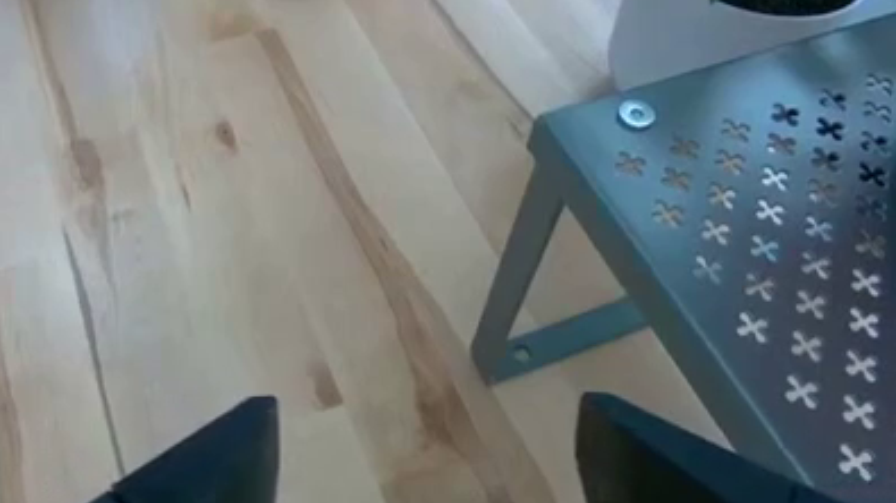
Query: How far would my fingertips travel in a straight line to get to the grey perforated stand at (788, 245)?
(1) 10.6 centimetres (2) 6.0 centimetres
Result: 1
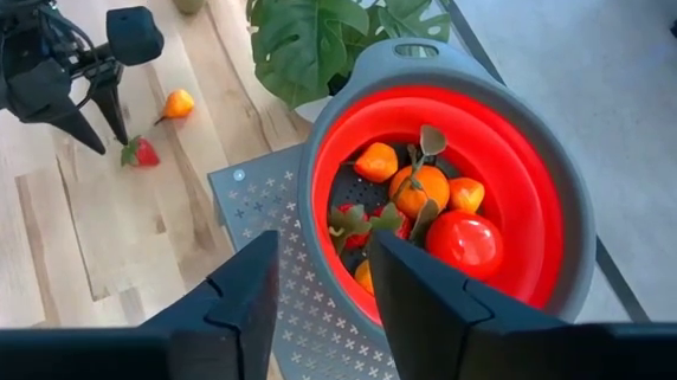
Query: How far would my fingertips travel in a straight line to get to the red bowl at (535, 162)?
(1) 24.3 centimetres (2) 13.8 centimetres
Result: 1
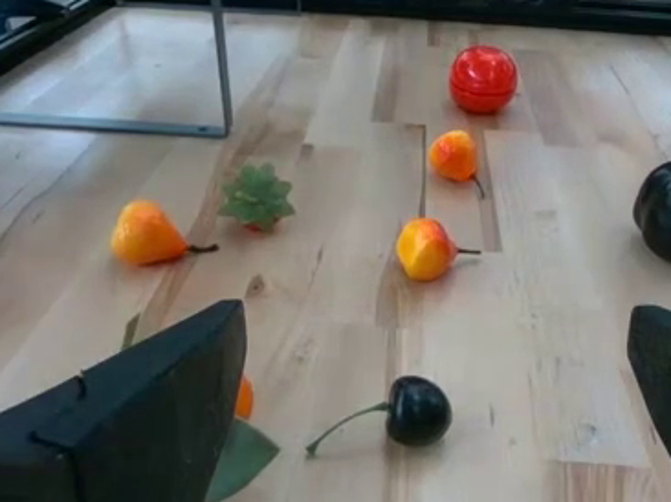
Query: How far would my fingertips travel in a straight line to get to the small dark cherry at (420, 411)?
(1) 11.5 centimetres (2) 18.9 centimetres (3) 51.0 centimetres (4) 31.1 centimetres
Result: 1
